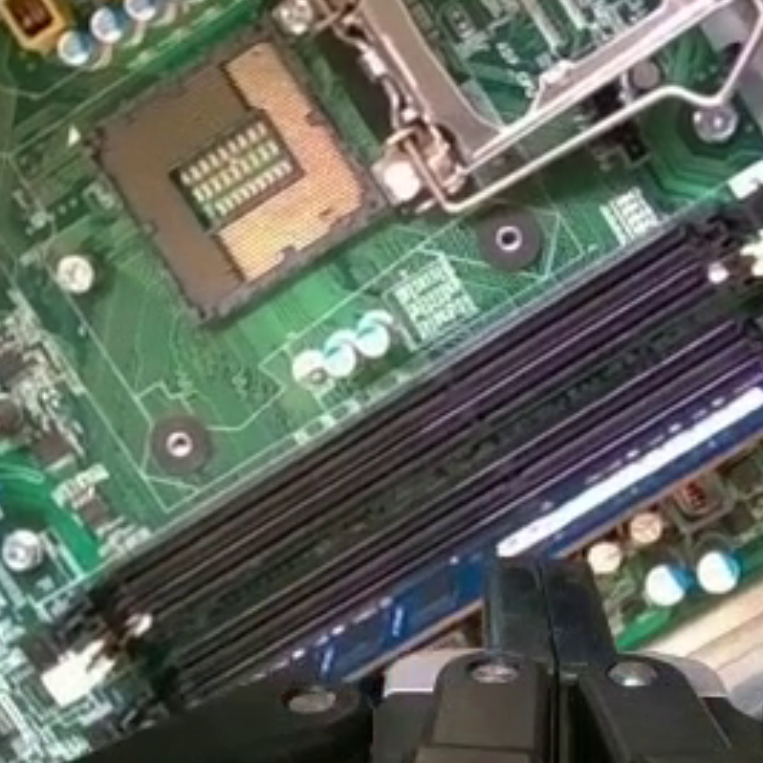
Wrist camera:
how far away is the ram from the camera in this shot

About 19.5 centimetres.

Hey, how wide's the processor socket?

Something like 4.0 centimetres.

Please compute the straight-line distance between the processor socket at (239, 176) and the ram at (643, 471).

The distance is about 9.1 centimetres.

